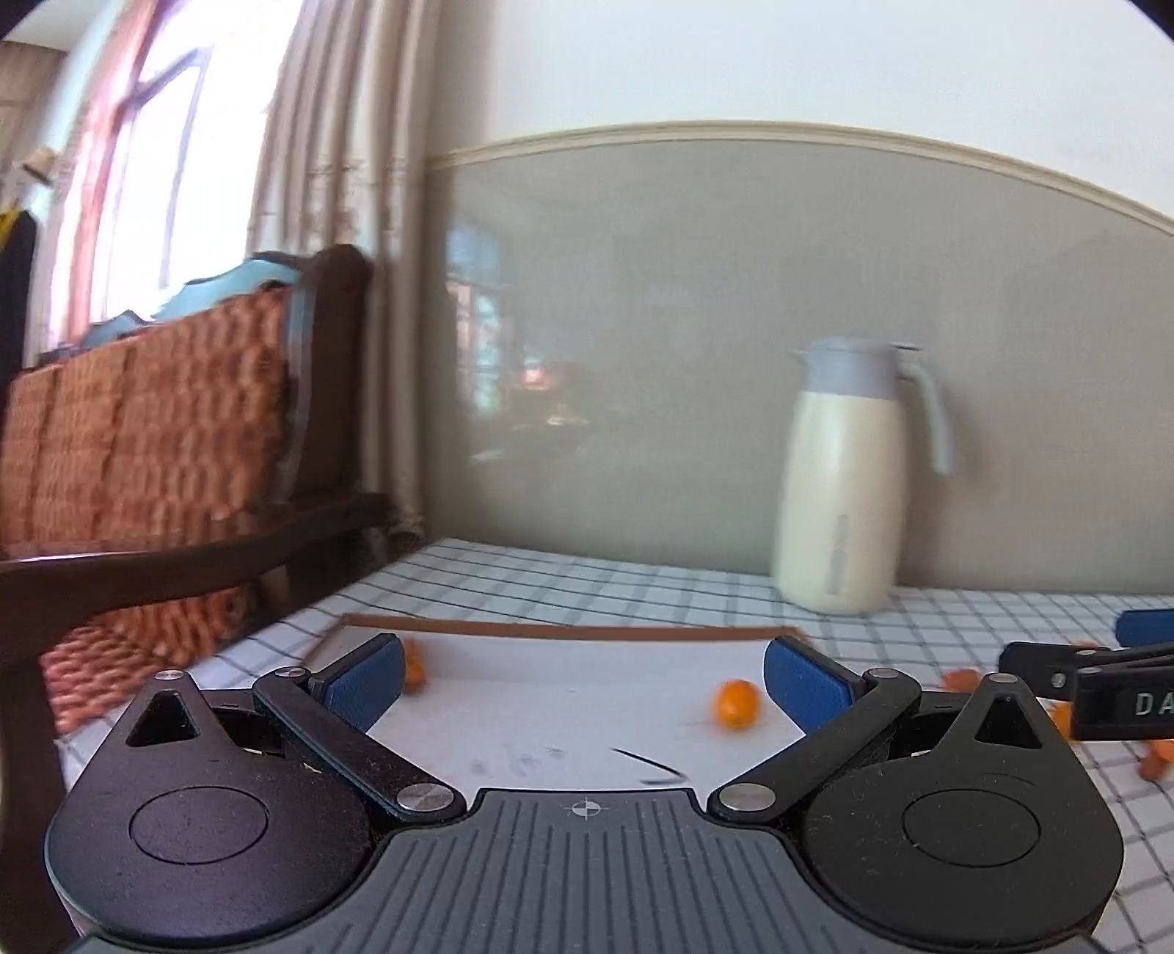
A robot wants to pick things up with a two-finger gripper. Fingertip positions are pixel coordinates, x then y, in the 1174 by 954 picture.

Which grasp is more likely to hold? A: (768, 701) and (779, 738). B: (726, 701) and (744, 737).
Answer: B

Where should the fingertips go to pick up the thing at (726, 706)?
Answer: [[699, 698], [783, 731]]

